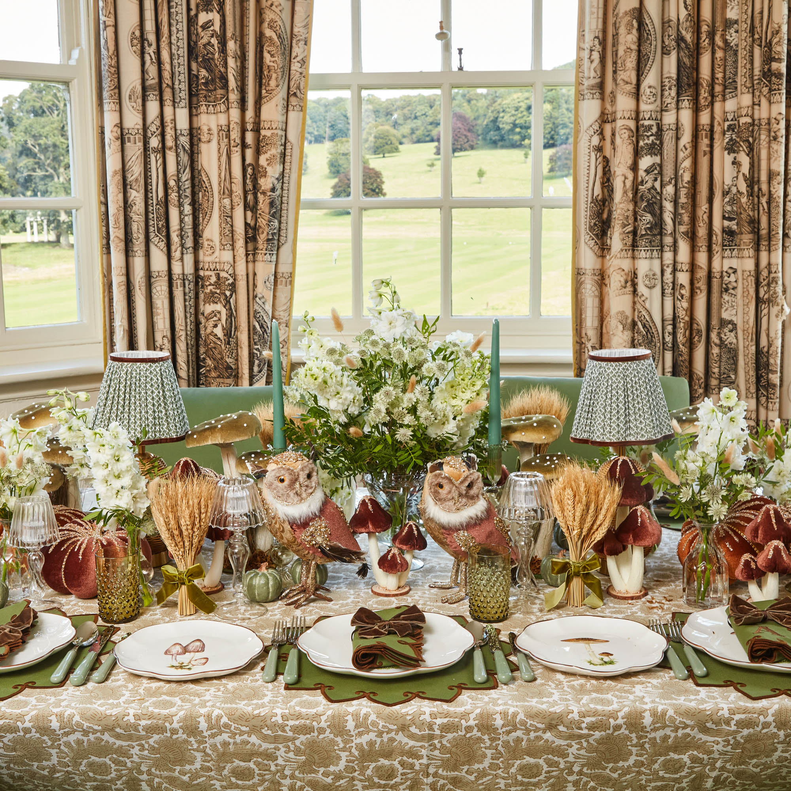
Operator: Measure the green placemat at (394,686) for me, longest side. Use a full sentence.
Robot: In real life, the green placemat at (394,686) is about 0.39 metres long.
Operator: Measure the wheat bundle at (582,515) for me, longest side. Use a full sentence.
Robot: In real life, the wheat bundle at (582,515) is about 0.26 metres long.
Operator: Measure the owl figurine at (304,522) for me, longest side. Use a full sentence.
Robot: In real life, the owl figurine at (304,522) is about 0.29 metres long.
Operator: Measure the gold velvet mushroom at (224,441) for me, longest side. Use a full sentence.
Robot: In real life, the gold velvet mushroom at (224,441) is about 0.37 metres long.
Operator: Measure the dinner plate at (341,629) for me, longest side. Use a full sentence.
Robot: In real life, the dinner plate at (341,629) is about 0.31 metres long.
Operator: In terms of distance to the camera, which is greater: the gold velvet mushroom at (224,441) or the green placemat at (394,686)? Use a full sentence.
Robot: Of the pair the gold velvet mushroom at (224,441) and the green placemat at (394,686), the one farther out is the gold velvet mushroom.
